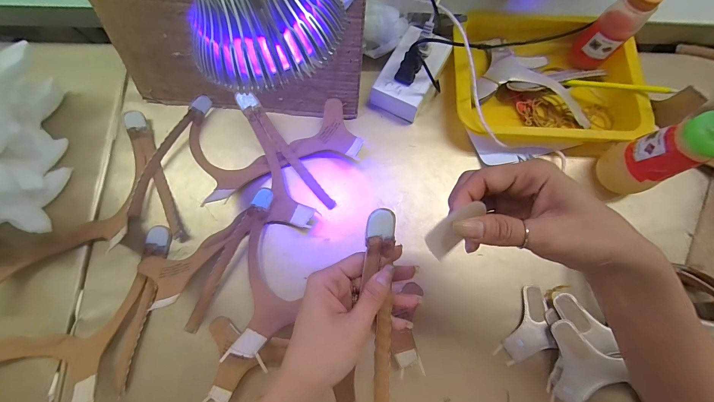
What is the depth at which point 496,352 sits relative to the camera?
0.351 metres

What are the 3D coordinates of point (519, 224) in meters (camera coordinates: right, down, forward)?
(0.106, 0.015, 0.197)

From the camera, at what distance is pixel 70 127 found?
1.381 feet

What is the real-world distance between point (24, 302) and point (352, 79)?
49.1cm

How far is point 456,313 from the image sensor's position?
0.363m

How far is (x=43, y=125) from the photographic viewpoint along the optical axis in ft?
1.338

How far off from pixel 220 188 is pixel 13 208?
0.232 meters

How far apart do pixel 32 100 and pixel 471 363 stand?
25.33 inches

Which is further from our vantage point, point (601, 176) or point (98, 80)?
point (98, 80)

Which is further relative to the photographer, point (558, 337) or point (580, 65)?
point (580, 65)

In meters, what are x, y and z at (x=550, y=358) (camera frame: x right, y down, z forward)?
(0.223, 0.181, 0.348)

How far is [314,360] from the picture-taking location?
215mm

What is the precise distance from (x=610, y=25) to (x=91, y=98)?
0.729 meters

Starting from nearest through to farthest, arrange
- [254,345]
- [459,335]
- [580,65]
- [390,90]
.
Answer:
[254,345] < [459,335] < [390,90] < [580,65]

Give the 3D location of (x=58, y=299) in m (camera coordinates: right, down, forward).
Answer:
(-0.366, 0.121, 0.369)

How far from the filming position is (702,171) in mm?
414

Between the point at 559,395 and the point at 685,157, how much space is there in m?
0.287

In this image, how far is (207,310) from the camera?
14.30 inches

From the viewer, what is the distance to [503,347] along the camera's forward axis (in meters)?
0.353

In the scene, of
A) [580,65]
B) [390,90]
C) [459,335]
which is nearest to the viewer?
[459,335]

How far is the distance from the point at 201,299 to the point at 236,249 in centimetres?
6.9

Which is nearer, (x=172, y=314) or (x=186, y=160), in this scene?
(x=172, y=314)

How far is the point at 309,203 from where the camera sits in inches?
15.67
